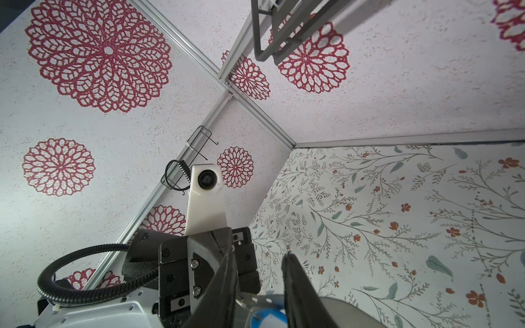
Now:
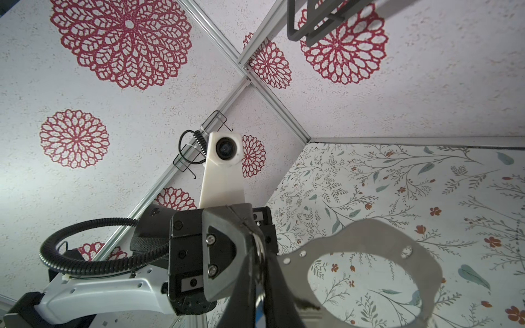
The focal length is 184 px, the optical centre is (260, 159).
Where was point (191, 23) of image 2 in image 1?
[170, 44]
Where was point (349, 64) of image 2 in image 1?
[319, 75]
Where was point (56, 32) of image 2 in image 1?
[35, 64]
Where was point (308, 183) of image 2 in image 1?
[295, 189]
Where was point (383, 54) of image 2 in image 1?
[347, 65]
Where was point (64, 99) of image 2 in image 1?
[46, 129]
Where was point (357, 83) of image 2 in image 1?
[329, 92]
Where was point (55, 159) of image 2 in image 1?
[40, 189]
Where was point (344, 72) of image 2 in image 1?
[316, 82]
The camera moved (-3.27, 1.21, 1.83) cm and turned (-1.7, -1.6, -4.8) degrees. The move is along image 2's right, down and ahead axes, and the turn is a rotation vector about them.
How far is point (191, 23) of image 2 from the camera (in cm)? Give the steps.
In image 1: (170, 44)
Lens distortion: small, but non-square pixels can throw off triangulation
Estimated depth ≈ 66.0 cm
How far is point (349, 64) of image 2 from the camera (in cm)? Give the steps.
In image 1: (319, 75)
Lens distortion: small, but non-square pixels can throw off triangulation
Estimated depth ≈ 44.3 cm
